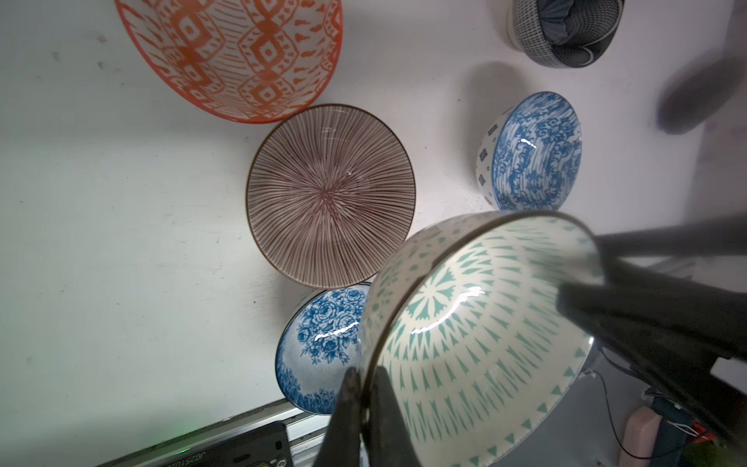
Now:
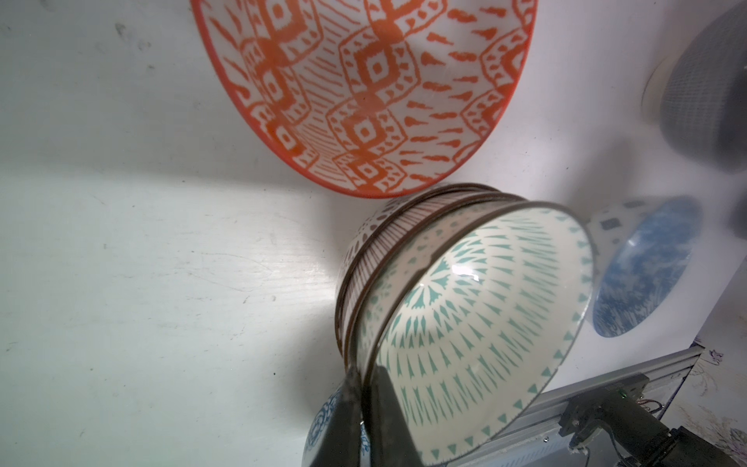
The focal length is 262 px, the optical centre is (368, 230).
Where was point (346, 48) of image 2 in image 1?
[243, 43]
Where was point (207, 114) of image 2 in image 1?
[162, 106]
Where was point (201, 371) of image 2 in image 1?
[196, 302]
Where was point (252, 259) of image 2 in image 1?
[216, 206]
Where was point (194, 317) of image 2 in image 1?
[182, 257]
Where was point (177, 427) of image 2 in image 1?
[188, 352]
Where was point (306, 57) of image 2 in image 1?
[216, 54]
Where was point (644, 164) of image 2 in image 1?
[533, 84]
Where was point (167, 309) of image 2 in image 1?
[162, 252]
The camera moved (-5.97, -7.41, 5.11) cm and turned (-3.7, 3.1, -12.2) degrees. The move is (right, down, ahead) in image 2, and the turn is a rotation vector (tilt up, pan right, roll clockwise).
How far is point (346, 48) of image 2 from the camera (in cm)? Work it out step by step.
Match in image 1: (243, 43)
Lens distortion: small, but non-square pixels can throw off triangulation
Depth by eye ≈ 12.5 cm
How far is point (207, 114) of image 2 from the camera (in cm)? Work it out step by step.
Match in image 1: (162, 106)
Lens distortion: small, but non-square pixels can throw off triangulation
Depth by eye ≈ 12.2 cm
